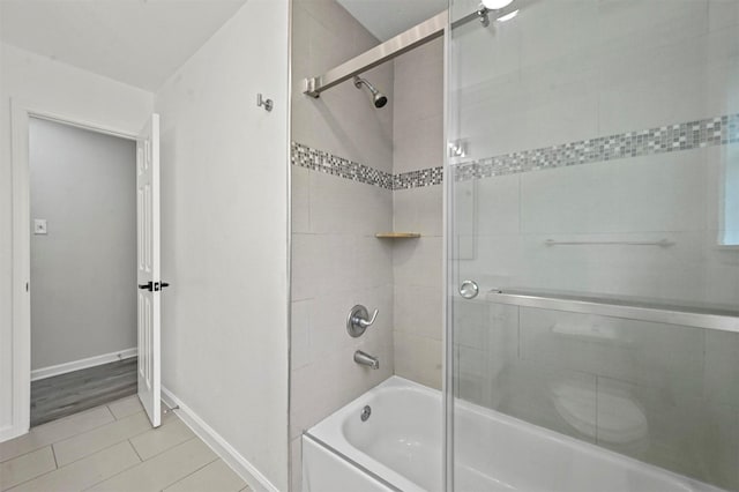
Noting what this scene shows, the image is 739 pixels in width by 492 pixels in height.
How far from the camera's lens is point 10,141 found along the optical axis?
1794 mm

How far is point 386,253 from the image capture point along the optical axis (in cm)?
188

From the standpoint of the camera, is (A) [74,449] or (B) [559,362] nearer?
(B) [559,362]

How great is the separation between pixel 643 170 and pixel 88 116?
3.19 meters

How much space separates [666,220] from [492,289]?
0.57m

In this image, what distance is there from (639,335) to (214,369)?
2011mm

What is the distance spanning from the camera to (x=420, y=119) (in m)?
1.84

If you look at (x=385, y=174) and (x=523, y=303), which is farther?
(x=385, y=174)

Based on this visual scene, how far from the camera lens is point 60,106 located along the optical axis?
1994mm

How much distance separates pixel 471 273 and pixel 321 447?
0.98m

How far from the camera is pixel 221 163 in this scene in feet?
5.54

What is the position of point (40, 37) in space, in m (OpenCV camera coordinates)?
(-1.93, -1.23, 1.75)

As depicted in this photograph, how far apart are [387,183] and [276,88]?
0.83 m

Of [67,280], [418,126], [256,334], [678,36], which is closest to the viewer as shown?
[678,36]

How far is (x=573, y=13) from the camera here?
106 cm

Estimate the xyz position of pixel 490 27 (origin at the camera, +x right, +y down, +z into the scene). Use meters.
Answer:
(0.45, -0.81, 1.10)

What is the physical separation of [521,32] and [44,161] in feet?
12.0

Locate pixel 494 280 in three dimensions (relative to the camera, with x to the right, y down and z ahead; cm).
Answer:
(49, 13, 116)

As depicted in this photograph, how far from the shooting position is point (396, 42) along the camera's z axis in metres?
1.13

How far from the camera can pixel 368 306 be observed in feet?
5.74

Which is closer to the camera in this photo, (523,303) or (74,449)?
(523,303)

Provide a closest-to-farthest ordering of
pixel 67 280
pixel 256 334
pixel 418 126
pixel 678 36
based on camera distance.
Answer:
pixel 678 36 → pixel 256 334 → pixel 418 126 → pixel 67 280

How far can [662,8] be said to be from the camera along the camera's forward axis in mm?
937
